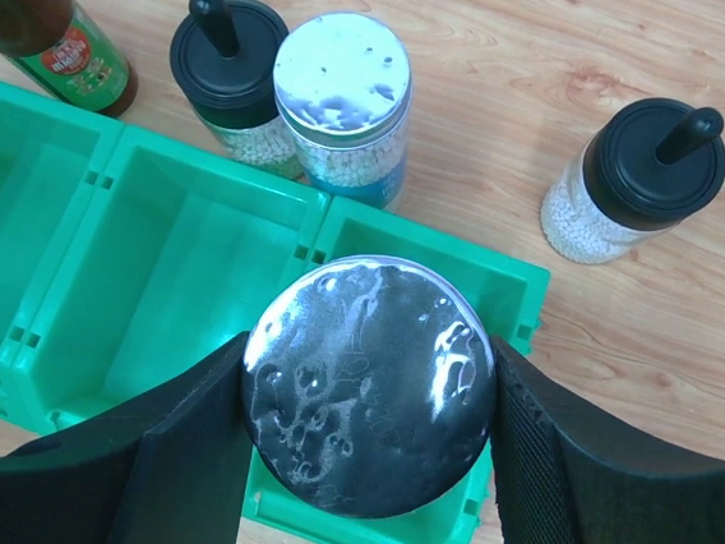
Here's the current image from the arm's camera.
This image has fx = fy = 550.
the silver-lidded shaker seen at (366,387) / pixel (127,408) distance: 5 cm
nearer of the silver-lidded shaker seen at (366,387) and pixel (92,295): The silver-lidded shaker seen at (366,387)
direct distance pixel (235,30)–pixel (439,307): 22 cm
